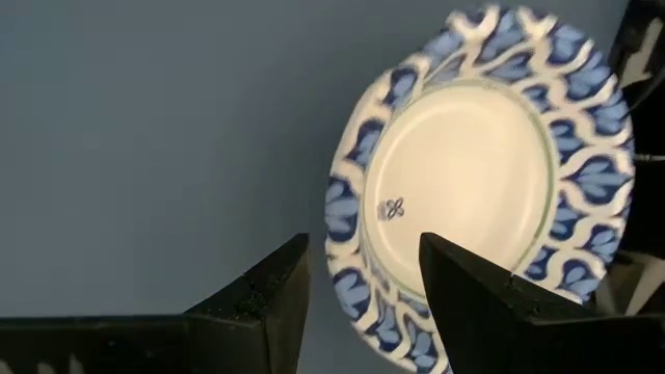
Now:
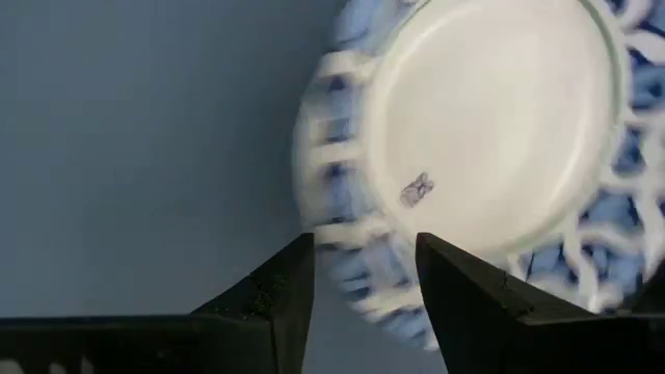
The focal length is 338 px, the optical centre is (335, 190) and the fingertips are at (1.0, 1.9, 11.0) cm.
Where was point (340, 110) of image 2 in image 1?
[358, 144]
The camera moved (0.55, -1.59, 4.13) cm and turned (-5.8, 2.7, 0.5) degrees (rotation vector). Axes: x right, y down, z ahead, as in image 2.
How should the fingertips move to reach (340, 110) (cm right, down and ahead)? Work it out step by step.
Same point in image 1: (358, 144)
Lens distortion: too large to triangulate
Depth ≈ 10.6 cm
Right of the camera = (x − centre x) × depth ÷ focal length = (340 − 335) × 10.6 ÷ 338 = 0.2 cm
Down from the camera = (y − centre y) × depth ÷ focal length = (110 − 190) × 10.6 ÷ 338 = -2.5 cm
From the fingertips = (right, down, depth) − fingertips = (0.2, -2.5, 10.6) − (1.0, 1.9, 11.0) = (-0.8, -4.4, -0.4) cm
If I closed now, would that point be between the fingertips? no
